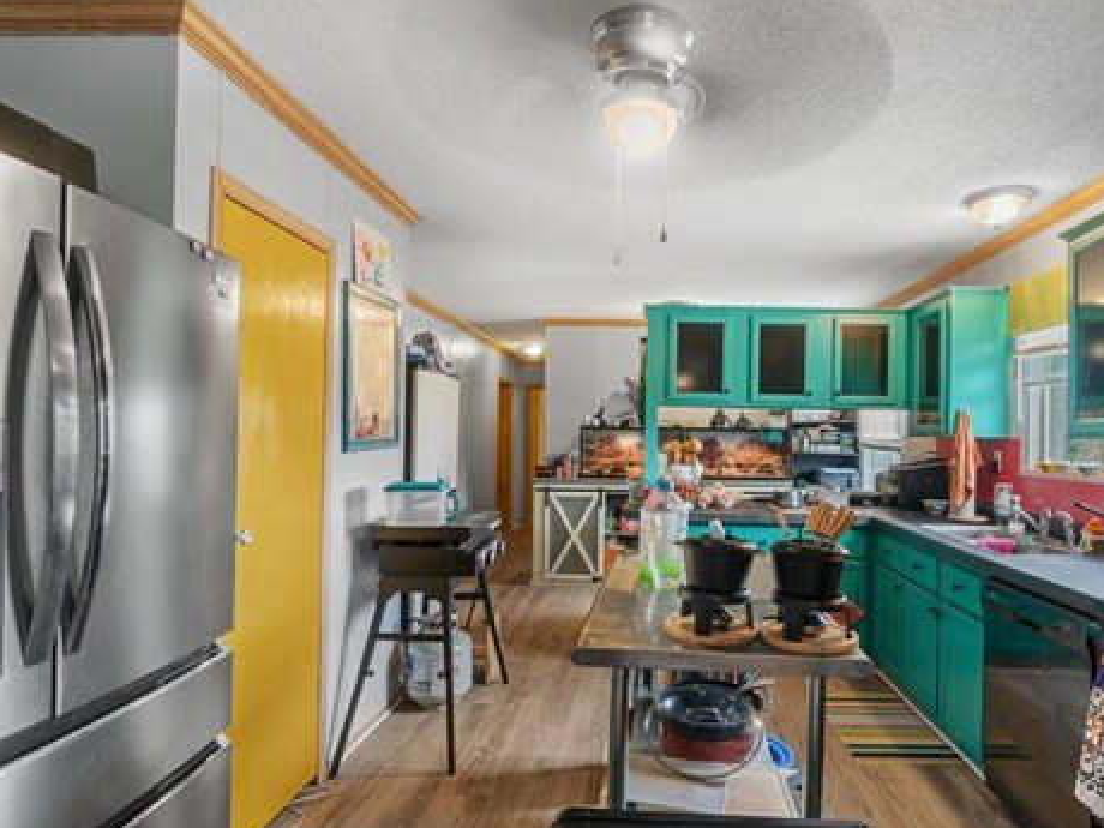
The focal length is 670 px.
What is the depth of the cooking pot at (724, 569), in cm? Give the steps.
Endpoints: (683, 552), (756, 552)
True span ≈ 14.7 cm
Apparent span = 756 − 683 = 73 px
Distance from the camera = focal length × true span / apparent span = 670 × 14.7 / 73 = 134.9 cm
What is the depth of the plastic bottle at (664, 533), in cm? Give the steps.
Endpoints: (664, 478), (655, 587)
True span ≈ 33.5 cm
Apparent span = √((664 − 655)² + (587 − 478)²) = 109 px
Distance from the camera = focal length × true span / apparent span = 670 × 33.5 / 109 = 205.9 cm
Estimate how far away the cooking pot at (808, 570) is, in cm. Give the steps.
Endpoints: (770, 557), (846, 557)
True span ≈ 14.7 cm
Apparent span = 846 − 770 = 76 px
Distance from the camera = focal length × true span / apparent span = 670 × 14.7 / 76 = 129.6 cm
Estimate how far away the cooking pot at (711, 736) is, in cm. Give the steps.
Endpoints: (644, 729), (764, 730)
True span ≈ 28.7 cm
Apparent span = √((764 − 644)² + (730 − 729)²) = 120 px
Distance from the camera = focal length × true span / apparent span = 670 × 28.7 / 120 = 160.2 cm
